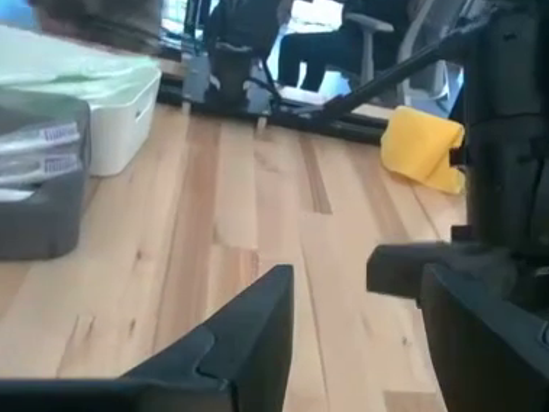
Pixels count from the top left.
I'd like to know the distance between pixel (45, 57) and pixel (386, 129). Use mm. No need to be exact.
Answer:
439 mm or so.
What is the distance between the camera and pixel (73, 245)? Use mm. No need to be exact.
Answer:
It's about 391 mm away.
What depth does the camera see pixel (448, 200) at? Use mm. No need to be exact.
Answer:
Depth: 626 mm.
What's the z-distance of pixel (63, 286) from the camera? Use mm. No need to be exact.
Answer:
Close to 361 mm.
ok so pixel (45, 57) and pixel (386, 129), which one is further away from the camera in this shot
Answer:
I'd go with pixel (386, 129).
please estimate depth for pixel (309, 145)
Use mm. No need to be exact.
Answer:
Pixel (309, 145) sits about 665 mm away.
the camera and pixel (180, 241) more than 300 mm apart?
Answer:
yes
